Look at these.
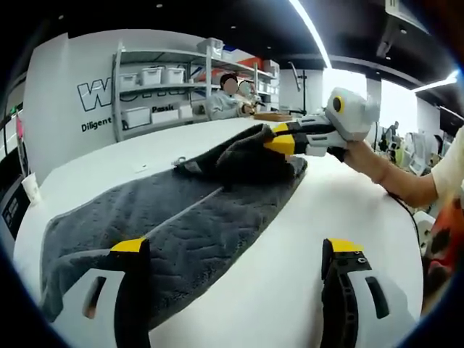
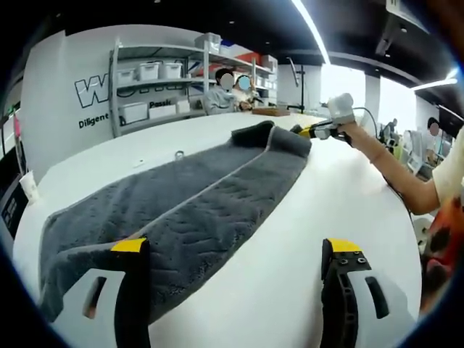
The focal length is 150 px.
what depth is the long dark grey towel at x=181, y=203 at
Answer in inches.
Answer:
7.5 inches or so.
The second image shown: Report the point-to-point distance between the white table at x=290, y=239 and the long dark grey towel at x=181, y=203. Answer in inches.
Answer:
I get 5.5 inches.
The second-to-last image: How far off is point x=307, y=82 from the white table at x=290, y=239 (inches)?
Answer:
About 245.9 inches apart.
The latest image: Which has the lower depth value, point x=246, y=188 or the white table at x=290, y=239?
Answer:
The white table at x=290, y=239, by the look of it.
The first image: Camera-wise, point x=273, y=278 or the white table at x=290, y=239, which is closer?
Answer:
Point x=273, y=278 sits closer.
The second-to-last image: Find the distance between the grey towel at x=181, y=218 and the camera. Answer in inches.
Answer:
The depth is 6.8 inches.
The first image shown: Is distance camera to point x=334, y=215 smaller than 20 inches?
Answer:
yes
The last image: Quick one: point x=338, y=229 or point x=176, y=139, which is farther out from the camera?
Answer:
I'd go with point x=176, y=139.
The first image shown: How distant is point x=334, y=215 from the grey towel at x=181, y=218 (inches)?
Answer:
roughly 8.1 inches
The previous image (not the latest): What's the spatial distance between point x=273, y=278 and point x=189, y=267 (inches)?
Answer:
2.9 inches or so.
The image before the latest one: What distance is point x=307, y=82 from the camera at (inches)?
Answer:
Depth: 179.7 inches.
